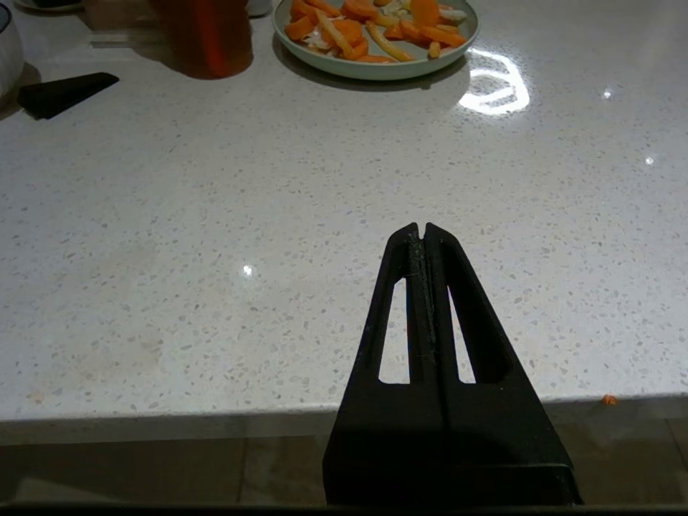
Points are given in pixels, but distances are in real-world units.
The point at (303, 271) lies at a distance from the point at (37, 193) of about 195 mm.
From the lens, the point at (153, 184) is about 331 mm away.
Comparing how far the point at (122, 69) and the point at (527, 232) are from the camera, the nearer is the point at (527, 232).
Checking the point at (303, 271) against the point at (37, 193), the farther from the camera turns out to be the point at (37, 193).
The camera's distance to the point at (95, 275) comes out to 281 mm.
The point at (189, 66) sits 407 mm from the camera.
The vector from the point at (95, 275) to the point at (122, 69) has a length of 235 mm.
